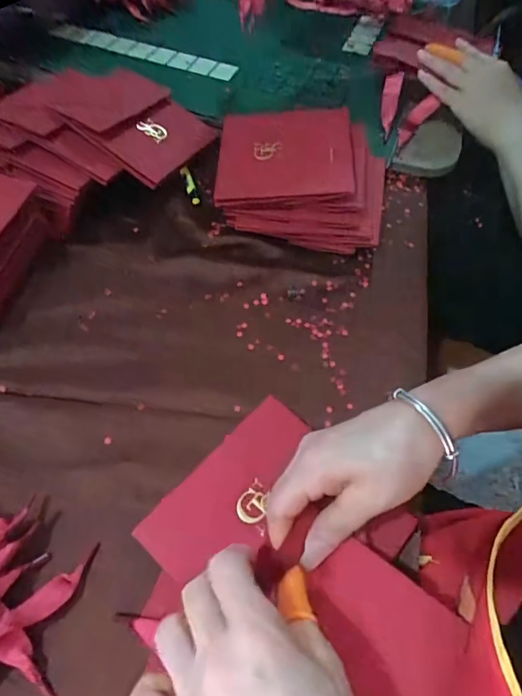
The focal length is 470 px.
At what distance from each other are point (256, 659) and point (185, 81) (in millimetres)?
682

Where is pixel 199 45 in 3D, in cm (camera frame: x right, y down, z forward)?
(-9.2, -45.6, 70.2)

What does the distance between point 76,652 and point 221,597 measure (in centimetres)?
14.9

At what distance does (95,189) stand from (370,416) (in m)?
0.36

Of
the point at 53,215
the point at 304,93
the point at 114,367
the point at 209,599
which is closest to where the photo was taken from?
the point at 209,599

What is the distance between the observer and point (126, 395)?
398mm

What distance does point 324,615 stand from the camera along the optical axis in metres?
0.27

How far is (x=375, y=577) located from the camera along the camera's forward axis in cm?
27.9

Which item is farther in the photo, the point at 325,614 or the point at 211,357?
the point at 211,357

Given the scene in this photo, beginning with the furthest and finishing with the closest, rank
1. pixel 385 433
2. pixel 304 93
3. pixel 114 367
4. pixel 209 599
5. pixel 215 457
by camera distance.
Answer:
pixel 304 93 > pixel 114 367 > pixel 215 457 > pixel 385 433 > pixel 209 599

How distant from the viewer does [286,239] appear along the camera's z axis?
480 millimetres

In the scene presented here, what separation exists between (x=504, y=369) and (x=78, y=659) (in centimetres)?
31.8

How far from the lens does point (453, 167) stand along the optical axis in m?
0.56

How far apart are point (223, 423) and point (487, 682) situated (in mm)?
238

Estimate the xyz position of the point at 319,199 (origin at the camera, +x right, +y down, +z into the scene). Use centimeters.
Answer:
(5.8, -14.6, 45.8)

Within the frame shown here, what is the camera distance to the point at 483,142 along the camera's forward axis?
21.70 inches

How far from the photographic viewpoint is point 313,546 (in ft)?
0.88

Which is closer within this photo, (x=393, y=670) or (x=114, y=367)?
(x=393, y=670)

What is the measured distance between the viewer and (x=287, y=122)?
0.48 metres

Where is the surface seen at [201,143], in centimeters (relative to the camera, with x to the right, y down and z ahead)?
(-6.9, -23.5, 53.5)

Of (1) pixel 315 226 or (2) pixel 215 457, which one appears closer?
(2) pixel 215 457

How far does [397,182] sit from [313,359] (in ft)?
0.88

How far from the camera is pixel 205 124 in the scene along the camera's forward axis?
0.56 metres
